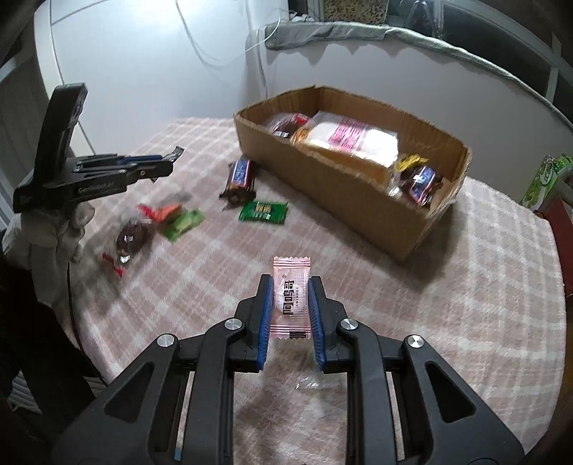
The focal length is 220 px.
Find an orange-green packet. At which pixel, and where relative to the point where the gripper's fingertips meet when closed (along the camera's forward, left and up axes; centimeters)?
(172, 218), offset (9.2, 12.9, 4.5)

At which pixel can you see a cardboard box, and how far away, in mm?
[333, 171], 166 mm

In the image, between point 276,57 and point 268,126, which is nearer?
point 268,126

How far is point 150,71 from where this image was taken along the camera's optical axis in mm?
341

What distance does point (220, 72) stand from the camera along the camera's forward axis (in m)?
0.533

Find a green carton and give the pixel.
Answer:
(541, 186)

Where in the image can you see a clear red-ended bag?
(131, 239)

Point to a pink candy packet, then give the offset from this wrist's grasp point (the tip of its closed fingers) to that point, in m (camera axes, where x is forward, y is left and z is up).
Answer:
(291, 291), offset (-0.017, -0.001, 0.002)

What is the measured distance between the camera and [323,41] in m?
0.497

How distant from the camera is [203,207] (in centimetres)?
23.7

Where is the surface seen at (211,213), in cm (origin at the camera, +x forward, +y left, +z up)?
(23.0, 8.2, 1.4)

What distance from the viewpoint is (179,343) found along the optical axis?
0.065m

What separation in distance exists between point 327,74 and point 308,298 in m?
0.717

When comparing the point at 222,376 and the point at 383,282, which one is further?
the point at 383,282

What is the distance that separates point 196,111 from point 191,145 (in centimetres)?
28.0

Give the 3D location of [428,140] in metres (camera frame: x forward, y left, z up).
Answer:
(0.226, -0.181, 0.110)

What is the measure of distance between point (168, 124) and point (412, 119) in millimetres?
505

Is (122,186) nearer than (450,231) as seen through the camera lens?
Yes

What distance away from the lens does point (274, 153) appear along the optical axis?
0.222 m

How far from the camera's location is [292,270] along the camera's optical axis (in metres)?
0.122

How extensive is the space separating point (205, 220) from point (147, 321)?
120mm

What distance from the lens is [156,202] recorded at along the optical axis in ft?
0.819
